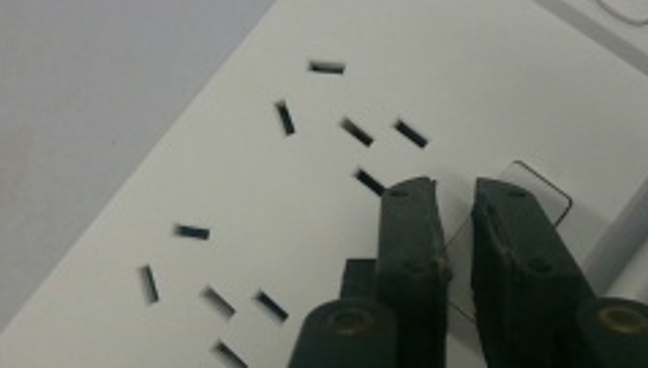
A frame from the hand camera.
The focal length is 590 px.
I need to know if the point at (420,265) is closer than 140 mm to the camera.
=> Yep.
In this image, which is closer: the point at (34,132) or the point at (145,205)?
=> The point at (145,205).
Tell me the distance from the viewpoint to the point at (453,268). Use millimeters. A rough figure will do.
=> 96 mm.
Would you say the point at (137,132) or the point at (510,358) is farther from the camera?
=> The point at (137,132).
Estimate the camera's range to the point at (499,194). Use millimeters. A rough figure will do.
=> 88 mm.
